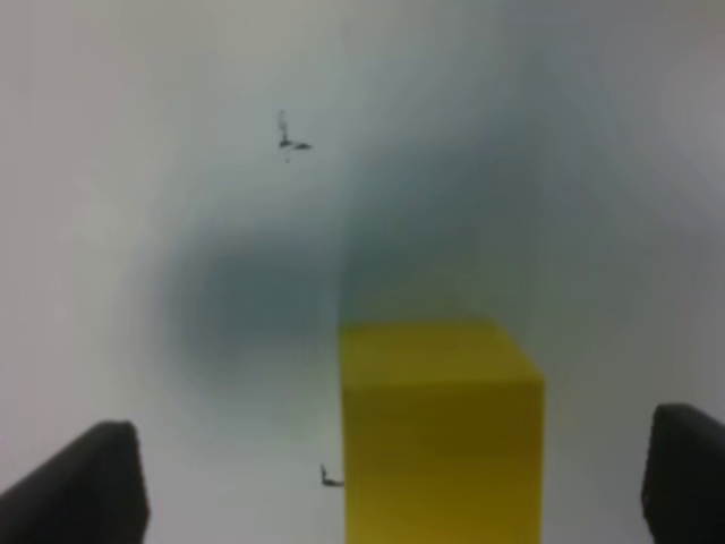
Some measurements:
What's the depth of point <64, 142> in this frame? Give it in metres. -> 0.160 m, roughly.
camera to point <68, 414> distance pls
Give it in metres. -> 0.171 m, roughly.
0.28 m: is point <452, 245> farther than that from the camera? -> No
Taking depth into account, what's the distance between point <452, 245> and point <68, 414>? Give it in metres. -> I'd say 0.104 m.
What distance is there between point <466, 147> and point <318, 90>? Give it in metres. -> Roughly 0.037 m.
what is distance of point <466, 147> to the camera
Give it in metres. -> 0.160 m, roughly.
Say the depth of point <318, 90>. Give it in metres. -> Around 0.158 m.
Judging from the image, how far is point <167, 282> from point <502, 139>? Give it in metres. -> It's about 0.087 m.
